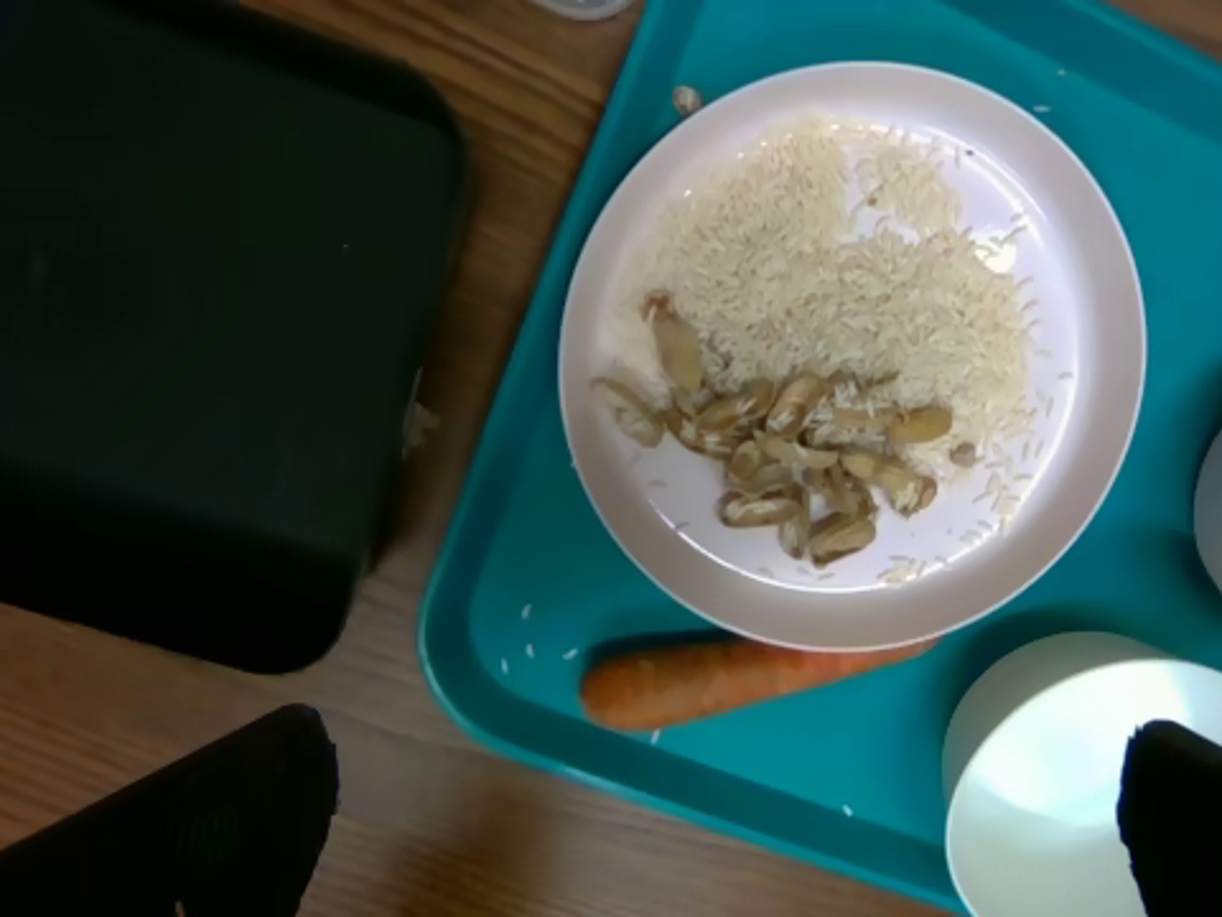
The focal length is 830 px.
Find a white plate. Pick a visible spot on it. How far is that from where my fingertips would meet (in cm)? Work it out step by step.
Where the fingertips would meet: pixel (722, 753), depth ~ 9.5 cm
White plate: pixel (724, 571), depth ~ 28.6 cm
Forward = object depth - fingertip depth = 28.6 - 9.5 = 19.1 cm
Right of the fingertips ~ -0.1 cm
Down from the fingertips ~ 0.4 cm
Straight-line distance = sqrt(forward**2 + right**2 + down**2) = sqrt(19.1**2 + (-0.1)**2 + 0.4**2) = 19.1 cm
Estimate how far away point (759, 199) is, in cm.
26.0
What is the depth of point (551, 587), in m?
0.292
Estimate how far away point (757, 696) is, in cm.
28.6
